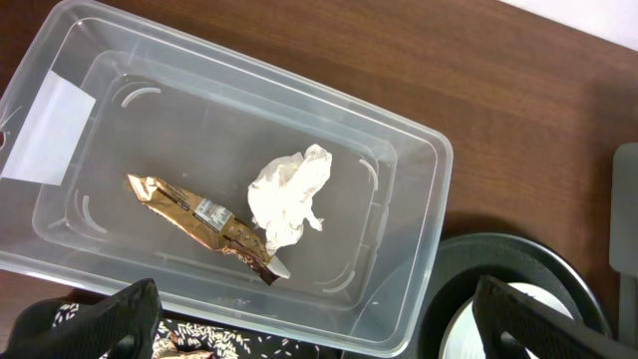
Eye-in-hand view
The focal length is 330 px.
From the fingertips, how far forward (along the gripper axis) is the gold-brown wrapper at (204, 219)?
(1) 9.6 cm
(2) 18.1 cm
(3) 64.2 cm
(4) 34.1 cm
(2) 18.1 cm
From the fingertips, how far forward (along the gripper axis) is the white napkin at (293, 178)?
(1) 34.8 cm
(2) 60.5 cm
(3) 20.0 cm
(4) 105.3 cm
(3) 20.0 cm
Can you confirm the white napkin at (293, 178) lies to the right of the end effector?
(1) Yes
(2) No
(2) No
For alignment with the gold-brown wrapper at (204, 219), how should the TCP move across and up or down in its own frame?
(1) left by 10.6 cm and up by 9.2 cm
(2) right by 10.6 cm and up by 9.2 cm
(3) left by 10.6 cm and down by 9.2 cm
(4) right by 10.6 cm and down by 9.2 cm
(3) left by 10.6 cm and down by 9.2 cm
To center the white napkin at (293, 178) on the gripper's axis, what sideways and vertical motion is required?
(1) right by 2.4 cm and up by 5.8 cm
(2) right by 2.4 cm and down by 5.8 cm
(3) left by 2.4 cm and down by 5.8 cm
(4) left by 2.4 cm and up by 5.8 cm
(3) left by 2.4 cm and down by 5.8 cm
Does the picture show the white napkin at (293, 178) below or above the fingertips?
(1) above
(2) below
(1) above
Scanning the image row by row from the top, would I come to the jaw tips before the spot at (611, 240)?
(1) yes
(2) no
(2) no
